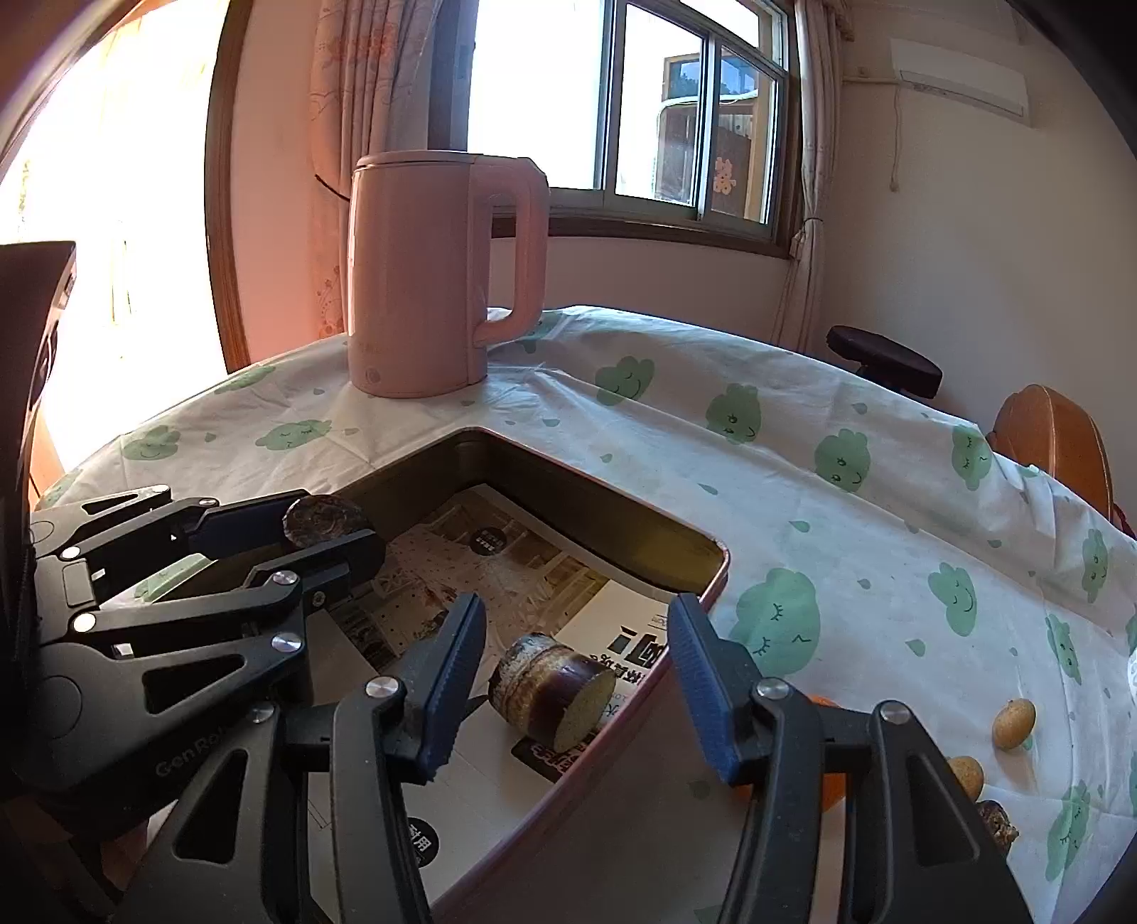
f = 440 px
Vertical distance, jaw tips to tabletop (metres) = 0.046
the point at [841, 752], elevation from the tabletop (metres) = 0.080
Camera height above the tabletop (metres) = 0.153
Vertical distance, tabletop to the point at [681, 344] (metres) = 0.047
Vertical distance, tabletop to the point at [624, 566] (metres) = 0.000
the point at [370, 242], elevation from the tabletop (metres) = 0.134
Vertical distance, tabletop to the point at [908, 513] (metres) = 0.000
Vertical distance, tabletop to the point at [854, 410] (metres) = 0.043
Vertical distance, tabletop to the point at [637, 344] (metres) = 0.040
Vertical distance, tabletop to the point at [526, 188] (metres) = 0.170
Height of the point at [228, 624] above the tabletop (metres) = 0.078
